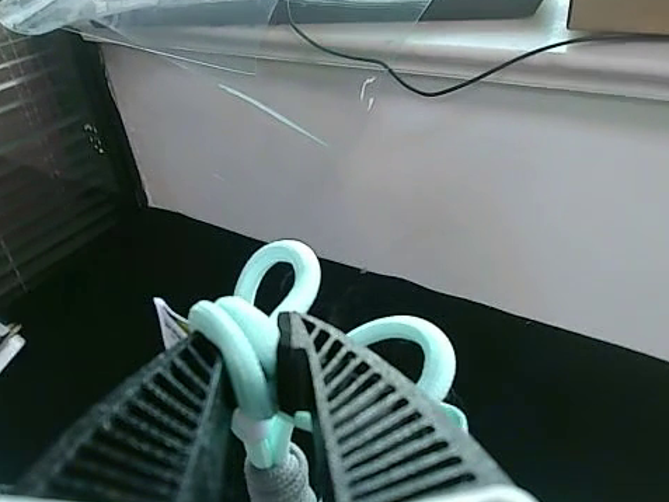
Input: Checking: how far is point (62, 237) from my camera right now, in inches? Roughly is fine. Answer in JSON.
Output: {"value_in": 31}
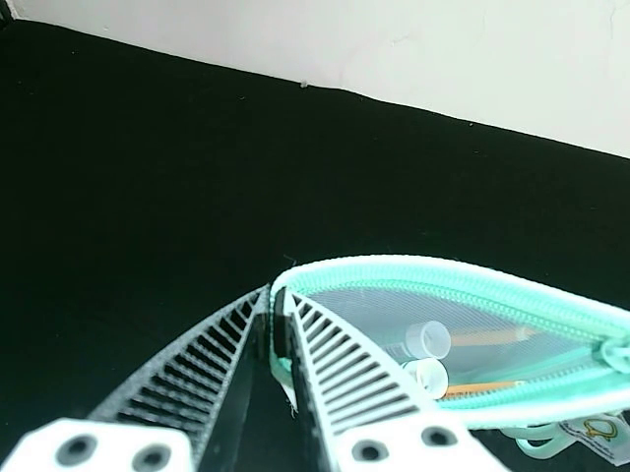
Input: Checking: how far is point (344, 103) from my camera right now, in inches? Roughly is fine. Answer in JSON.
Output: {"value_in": 19}
